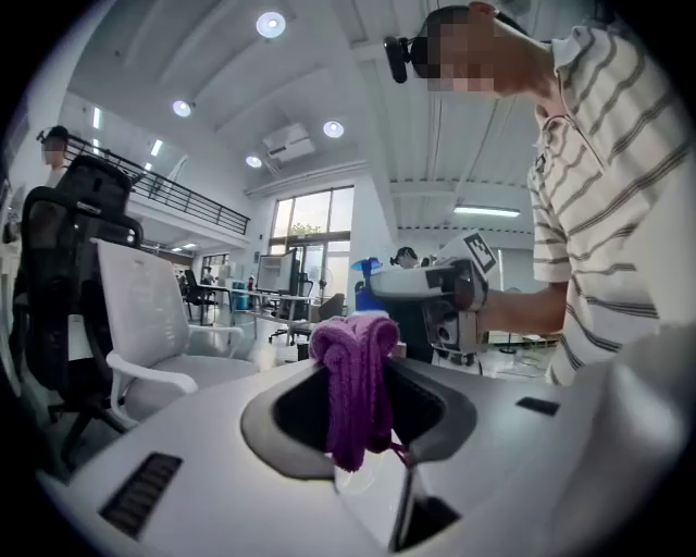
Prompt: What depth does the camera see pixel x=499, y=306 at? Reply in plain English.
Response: About 0.18m.

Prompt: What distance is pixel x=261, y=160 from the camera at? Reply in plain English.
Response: 4.31m from the camera.

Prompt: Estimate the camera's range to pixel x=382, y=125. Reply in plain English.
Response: Close to 1.35m.

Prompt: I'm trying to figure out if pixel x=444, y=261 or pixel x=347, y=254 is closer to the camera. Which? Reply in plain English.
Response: That would be pixel x=444, y=261.

